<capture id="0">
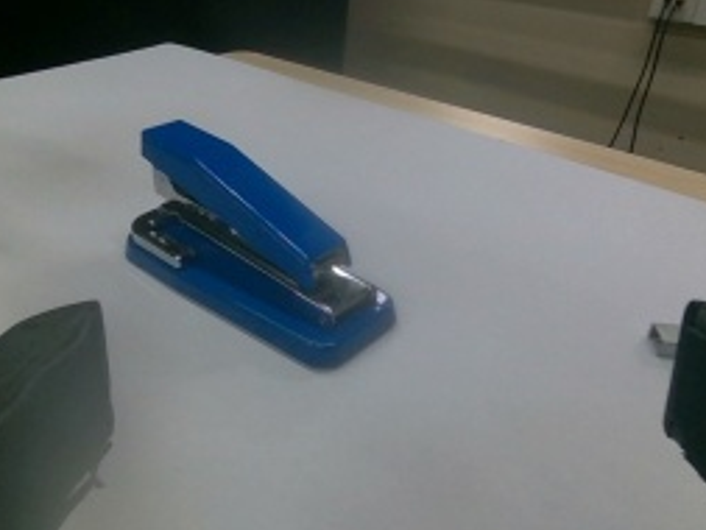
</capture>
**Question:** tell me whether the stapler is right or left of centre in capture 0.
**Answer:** left

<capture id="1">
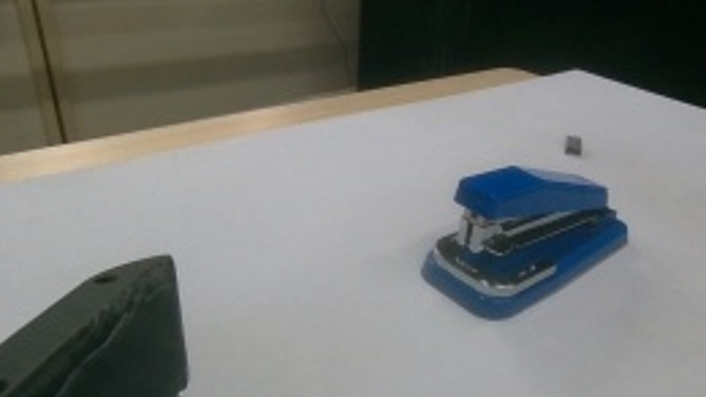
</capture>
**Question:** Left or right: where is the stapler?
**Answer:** right

